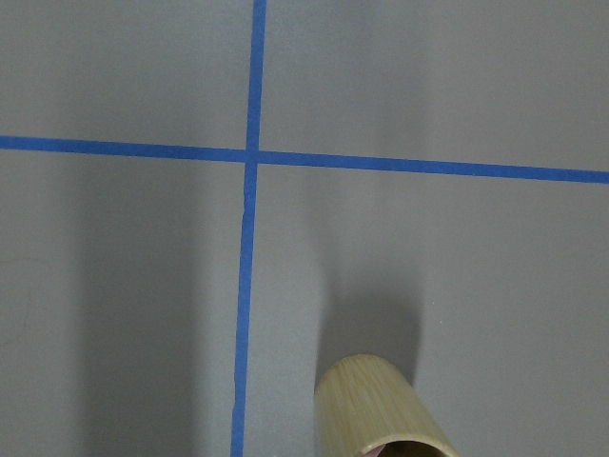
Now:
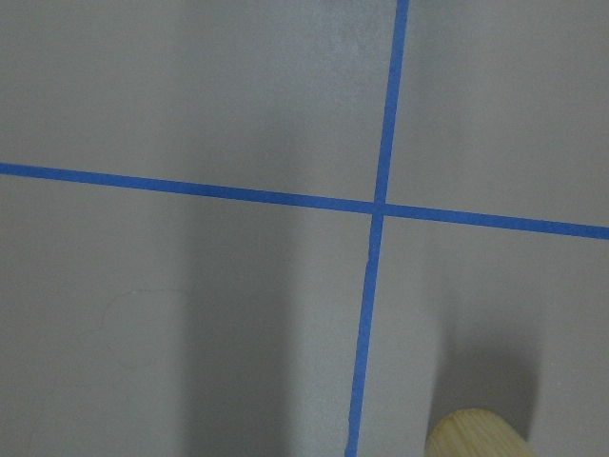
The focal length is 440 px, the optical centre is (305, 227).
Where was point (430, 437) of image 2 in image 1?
[317, 387]
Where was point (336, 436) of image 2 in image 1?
[222, 397]
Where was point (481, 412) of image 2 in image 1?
[365, 357]
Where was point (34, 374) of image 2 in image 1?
out of view
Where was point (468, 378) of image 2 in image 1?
[352, 324]
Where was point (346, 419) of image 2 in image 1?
[232, 378]
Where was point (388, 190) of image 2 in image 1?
[260, 137]
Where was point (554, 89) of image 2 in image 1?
[422, 25]
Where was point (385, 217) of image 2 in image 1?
[259, 165]
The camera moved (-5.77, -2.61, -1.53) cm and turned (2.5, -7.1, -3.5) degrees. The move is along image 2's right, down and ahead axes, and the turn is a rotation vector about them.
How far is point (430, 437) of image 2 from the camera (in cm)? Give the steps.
In image 1: (317, 387)
Lens distortion: small
Without the rotation = (317, 387) rotated by (-2.5, 7.1, 3.5) degrees = (362, 413)
Shift in x = 362 - 430 = -68 px
Pixels from centre = 362 - 305 = 57 px
Depth = (focal length * move right - pixels from centre * move ahead) / shift = (440 * (-5.77) - 57 * (-1.53)) / (-68) = (-2538.8 - (-87.21)) / (-68) = -2451.59 / (-68) = 36.1 cm
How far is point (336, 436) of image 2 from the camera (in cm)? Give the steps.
In image 1: (222, 397)
Lens distortion: small
Without the rotation = (222, 397) rotated by (-2.5, 7.1, 3.5) degrees = (266, 413)
Shift in x = 266 - 336 = -70 px
Pixels from centre = 266 - 305 = -39 px
Depth = (focal length * move right - pixels from centre * move ahead) / shift = (440 * (-5.77) - (-39) * (-1.53)) / (-70) = (-2538.8 - 59.67) / (-70) = -2598.47 / (-70) = 37.1 cm
